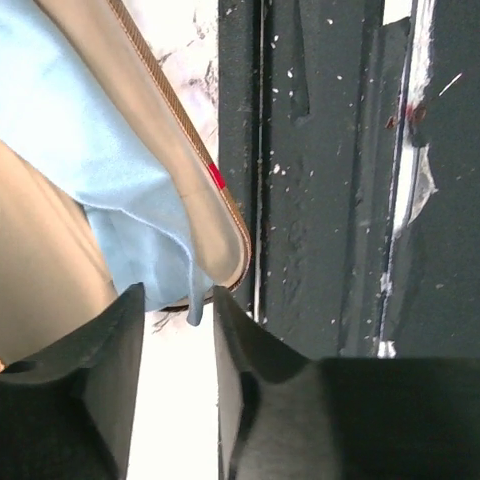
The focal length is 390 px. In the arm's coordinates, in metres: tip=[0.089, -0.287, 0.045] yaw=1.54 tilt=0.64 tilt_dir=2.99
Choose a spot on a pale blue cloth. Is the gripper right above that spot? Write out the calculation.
Pale blue cloth: at (14, 74)
Where the gripper would land: (177, 286)
Offset right in the image ≈ -0.055 m
Offset up in the image ≈ 0.078 m
Image right, in the arm's axes = (cos(yaw), sin(yaw)) = (cos(1.54), sin(1.54)) = (0.031, 1.000)
Image up, in the arm's axes = (-sin(yaw), cos(yaw)) = (-1.000, 0.031)
Move = offset right × image right + offset up × image up = -0.055 × (0.031, 1.000) + 0.078 × (-1.000, 0.031) = (-0.080, -0.053) m
Target = tip + move = (0.089, -0.287) + (-0.080, -0.053) = (0.009, -0.340) m
Distance to move = √((-0.080)² + (-0.053)²) = 0.096 m
Lined up (within 0.02 m)? 0.096 ≥ 0.02, so no
